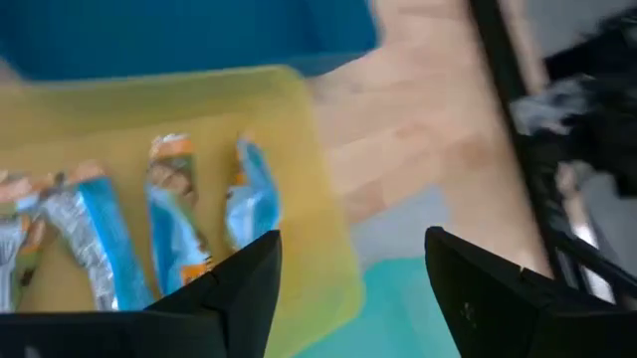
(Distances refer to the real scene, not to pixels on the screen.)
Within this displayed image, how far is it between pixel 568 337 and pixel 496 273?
2.0cm

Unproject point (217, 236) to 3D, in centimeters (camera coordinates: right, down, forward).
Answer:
(-8.1, 4.2, 25.0)

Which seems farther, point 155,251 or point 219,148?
point 219,148

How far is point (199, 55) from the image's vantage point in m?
0.261

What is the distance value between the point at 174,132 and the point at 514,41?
0.544 metres

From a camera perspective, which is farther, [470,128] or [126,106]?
[470,128]

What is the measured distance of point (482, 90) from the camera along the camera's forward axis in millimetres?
475

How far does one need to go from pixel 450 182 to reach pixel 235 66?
291 mm

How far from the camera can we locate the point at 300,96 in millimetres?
256

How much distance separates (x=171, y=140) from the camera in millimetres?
215

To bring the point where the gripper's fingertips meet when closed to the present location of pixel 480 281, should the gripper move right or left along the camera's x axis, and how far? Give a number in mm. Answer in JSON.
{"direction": "right", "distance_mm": 27}

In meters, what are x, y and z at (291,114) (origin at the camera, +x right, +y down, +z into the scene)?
(-0.027, -0.060, 0.288)

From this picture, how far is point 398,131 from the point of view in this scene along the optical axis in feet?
1.218

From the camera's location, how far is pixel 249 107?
26.7 centimetres

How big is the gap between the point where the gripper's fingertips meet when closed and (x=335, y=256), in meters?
0.190

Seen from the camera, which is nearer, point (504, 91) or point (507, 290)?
point (507, 290)

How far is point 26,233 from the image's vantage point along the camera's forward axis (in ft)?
0.573

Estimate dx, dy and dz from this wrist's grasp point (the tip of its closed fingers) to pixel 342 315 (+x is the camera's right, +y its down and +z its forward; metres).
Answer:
(0.006, 0.079, 0.127)

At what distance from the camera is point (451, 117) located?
42.7 centimetres

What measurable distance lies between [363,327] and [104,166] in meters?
0.259

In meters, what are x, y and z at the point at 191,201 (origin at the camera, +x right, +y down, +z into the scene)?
(-0.086, 0.012, 0.212)

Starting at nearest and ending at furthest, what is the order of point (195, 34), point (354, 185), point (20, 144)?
point (20, 144) → point (195, 34) → point (354, 185)

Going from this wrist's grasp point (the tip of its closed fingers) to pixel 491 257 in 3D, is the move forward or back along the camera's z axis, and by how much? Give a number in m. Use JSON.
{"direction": "back", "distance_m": 0.028}

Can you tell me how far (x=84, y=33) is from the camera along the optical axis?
22.0 cm

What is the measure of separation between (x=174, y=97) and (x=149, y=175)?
0.179 ft

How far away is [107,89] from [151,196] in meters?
0.068

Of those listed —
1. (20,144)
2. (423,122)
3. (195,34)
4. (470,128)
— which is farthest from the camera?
(470,128)
